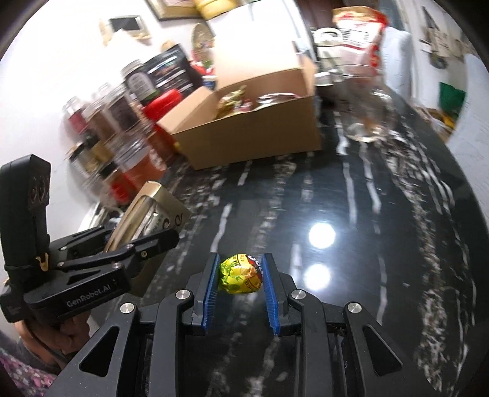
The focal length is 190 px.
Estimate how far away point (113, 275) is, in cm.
8.7
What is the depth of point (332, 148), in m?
0.25
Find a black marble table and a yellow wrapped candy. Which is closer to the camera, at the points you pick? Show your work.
Black marble table: pixel (382, 244), depth ≈ 13.8 cm
Yellow wrapped candy: pixel (241, 278), depth ≈ 10.2 cm
Depths: 10.2 < 13.8
Closer: yellow wrapped candy
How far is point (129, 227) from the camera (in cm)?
14.1
